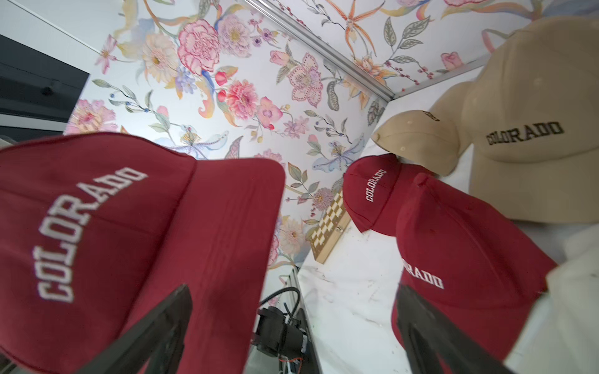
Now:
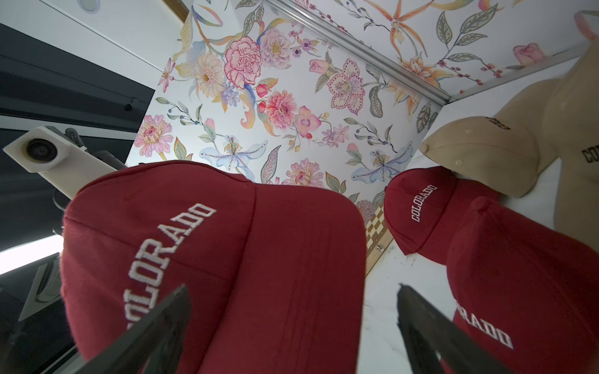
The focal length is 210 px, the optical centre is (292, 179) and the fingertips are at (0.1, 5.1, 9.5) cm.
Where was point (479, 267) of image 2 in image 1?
[420, 229]
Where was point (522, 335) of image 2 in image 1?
[450, 278]
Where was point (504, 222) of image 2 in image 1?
[437, 192]
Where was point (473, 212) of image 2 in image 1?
[416, 186]
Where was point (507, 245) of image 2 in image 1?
[439, 209]
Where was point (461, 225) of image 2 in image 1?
[407, 198]
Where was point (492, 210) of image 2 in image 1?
[429, 183]
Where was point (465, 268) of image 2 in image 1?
[410, 232]
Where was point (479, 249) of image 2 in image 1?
[420, 215]
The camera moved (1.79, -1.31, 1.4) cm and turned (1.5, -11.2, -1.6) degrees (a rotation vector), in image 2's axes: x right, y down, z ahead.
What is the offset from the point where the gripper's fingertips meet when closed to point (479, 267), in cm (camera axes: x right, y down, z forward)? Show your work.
In image 1: (420, 229)
Lens distortion: small
Without the rotation = (420, 229) rotated by (-1.5, 11.2, 1.6) degrees = (484, 248)
Shift in y = 248 - 267 = -19 px
Pixels from centre = 248 - 179 = 69 px
Depth = (focal length · move down - pixels from centre · move ahead) / shift = (210 · (-1.31) - 69 · 1.4) / (-19) = (-275.1 - 96.6) / (-19) = -371.7 / (-19) = 19.6 cm
Right of the camera ≈ 17.6 cm
Down from the camera ≈ 7.8 cm
From the fingertips = (right, down, depth) - fingertips = (17.6, 7.8, 19.6) - (0.1, 5.1, 9.5) = (17.5, 2.7, 10.1) cm
Would closing now pinch that exact spot? no
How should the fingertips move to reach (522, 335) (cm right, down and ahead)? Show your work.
In image 1: (450, 278)
Lens distortion: small
Without the rotation = (450, 278) rotated by (-1.5, 11.2, 1.6) degrees = (526, 311)
Shift in y = 311 - 335 = -24 px
Pixels from centre = 311 - 179 = 132 px
Depth = (focal length · move down - pixels from centre · move ahead) / shift = (210 · (-1.31) - 132 · 1.4) / (-24) = (-275.1 - 184.8) / (-24) = -459.9 / (-24) = 19.2 cm
Right of the camera ≈ 21.1 cm
Down from the camera ≈ 13.4 cm
From the fingertips = (right, down, depth) - fingertips = (21.1, 13.4, 19.2) - (0.1, 5.1, 9.5) = (21.0, 8.3, 9.7) cm
Would closing now pinch that exact spot? no
